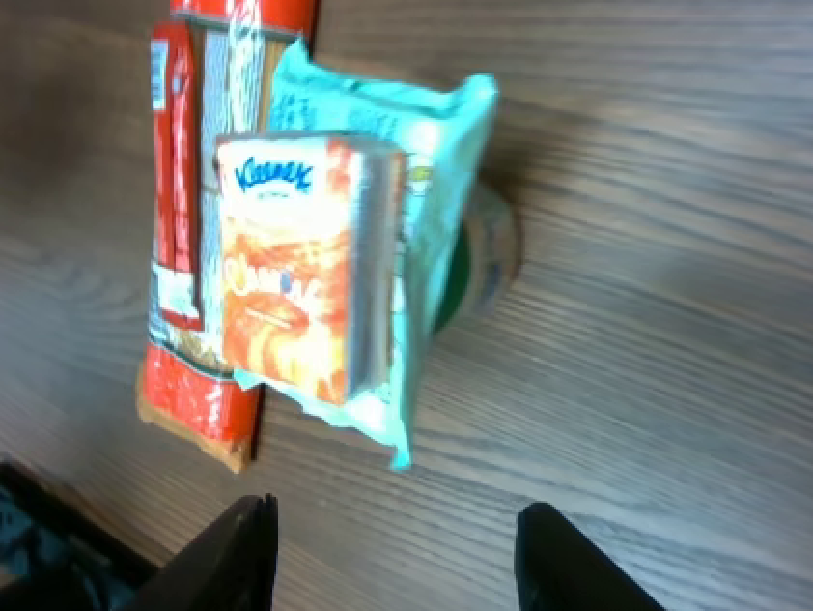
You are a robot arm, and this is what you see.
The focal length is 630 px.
From the camera's view, if the gripper moved a little rightward, would the space between it and the pasta packet at (199, 207) get smaller or larger?
Larger.

With the camera turned upside down around its lens axis, which side of the pasta packet at (199, 207) would the tissue pack at (335, 275) be on, right or left?
Left.

In a depth map where nearer surfaces are rendered brighter, which of the tissue pack at (335, 275) or the pasta packet at (199, 207) would appear darker?
The pasta packet.

